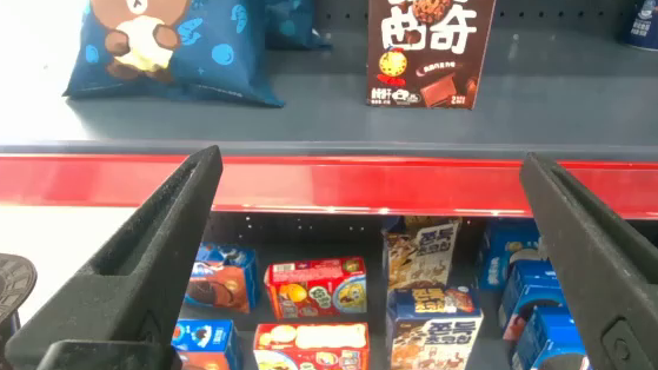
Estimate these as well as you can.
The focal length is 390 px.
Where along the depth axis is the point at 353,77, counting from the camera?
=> Close to 37.1cm.
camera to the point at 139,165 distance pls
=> Estimated at 28.3cm.
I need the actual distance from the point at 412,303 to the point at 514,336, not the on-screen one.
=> Around 21.8cm.
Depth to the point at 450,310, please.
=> Somewhere near 44.7cm.
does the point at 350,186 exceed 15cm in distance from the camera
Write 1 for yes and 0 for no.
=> 1
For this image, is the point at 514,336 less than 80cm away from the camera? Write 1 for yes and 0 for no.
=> 1
